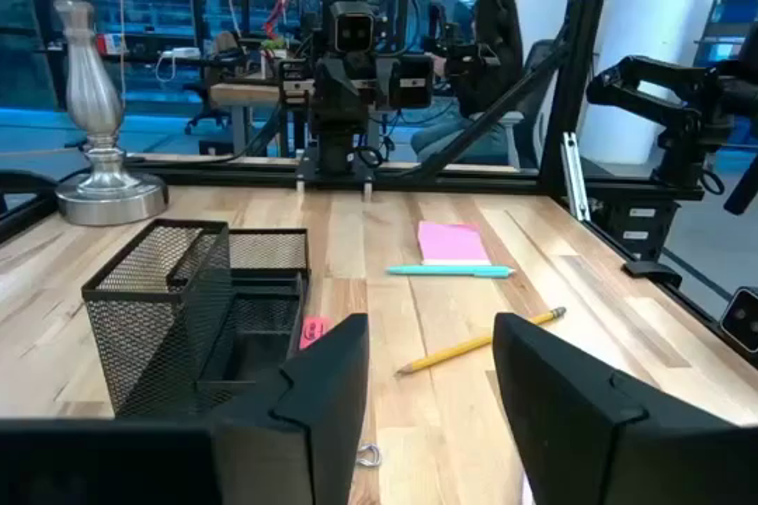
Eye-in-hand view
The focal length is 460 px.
Tell me how far the end effector's fingertips are from the teal pen. (Unit: centimetres) Leave out the unit.
Answer:
39.9
